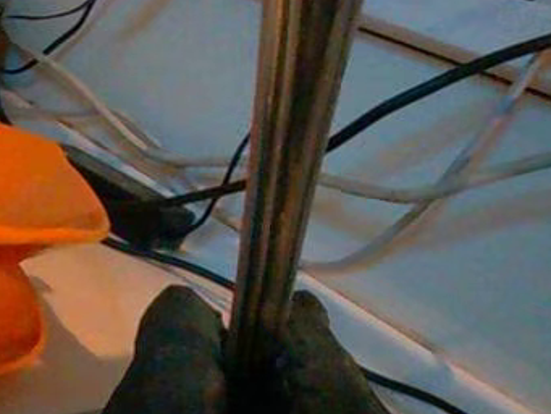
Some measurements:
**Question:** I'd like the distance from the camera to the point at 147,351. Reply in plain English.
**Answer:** From the viewpoint of this photo, the point at 147,351 is 7.5cm away.

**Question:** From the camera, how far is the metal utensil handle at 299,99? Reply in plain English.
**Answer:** The camera sees the metal utensil handle at 299,99 at a depth of 6.7cm.

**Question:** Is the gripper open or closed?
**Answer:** Closed on a metallic bar.

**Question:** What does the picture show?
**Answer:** A close-up of a gripper holding a long metallic bar in front of a light surface with loose cables and an orange object at the left.

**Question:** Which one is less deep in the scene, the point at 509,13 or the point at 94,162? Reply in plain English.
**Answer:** Comparing how far the point at 509,13 and the point at 94,162 are from the camera, the nearer is the point at 509,13.

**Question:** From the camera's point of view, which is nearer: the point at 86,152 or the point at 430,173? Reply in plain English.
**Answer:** Of the point at 86,152 and the point at 430,173, nearest the camera position is the point at 430,173.

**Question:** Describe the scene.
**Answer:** Two dark gripper fingers hold a long, grooved metallic bar that runs up out of the top of the view. Behind it, black and pale cables cross a light surface. A bright orange object is partly visible at the left edge, near a dark object.

